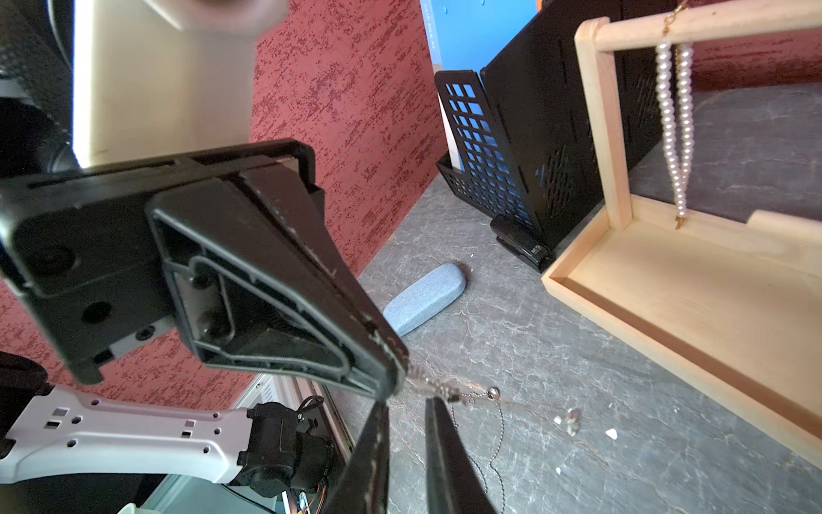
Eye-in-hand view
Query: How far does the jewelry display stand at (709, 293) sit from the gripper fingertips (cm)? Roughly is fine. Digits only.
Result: 37
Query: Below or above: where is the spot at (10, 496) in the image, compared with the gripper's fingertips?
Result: below
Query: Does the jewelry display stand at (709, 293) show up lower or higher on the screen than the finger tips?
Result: higher
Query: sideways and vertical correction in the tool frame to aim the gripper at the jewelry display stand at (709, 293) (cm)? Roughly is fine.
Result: 31 right, then 8 down
